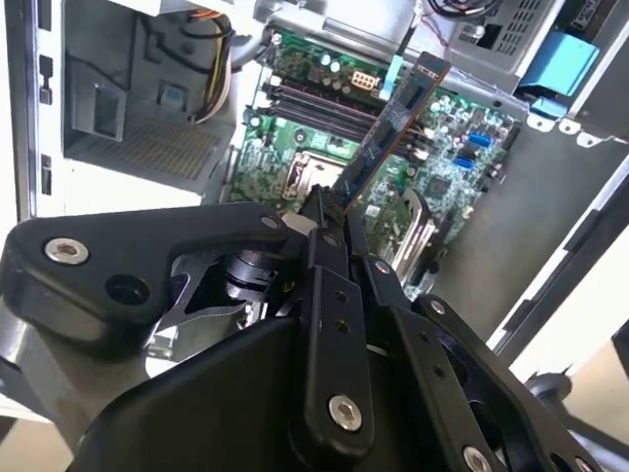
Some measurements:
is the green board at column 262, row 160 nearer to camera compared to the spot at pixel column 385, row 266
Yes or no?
No.
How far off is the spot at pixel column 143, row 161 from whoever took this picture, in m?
0.266 m.
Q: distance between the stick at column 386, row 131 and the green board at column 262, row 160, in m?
0.259 m.
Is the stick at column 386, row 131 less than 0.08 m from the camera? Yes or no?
No.
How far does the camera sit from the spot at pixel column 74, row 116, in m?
0.226 m.
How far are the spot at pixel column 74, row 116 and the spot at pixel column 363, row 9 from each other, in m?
0.244 m.
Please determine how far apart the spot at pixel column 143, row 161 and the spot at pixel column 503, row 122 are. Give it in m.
0.314 m.
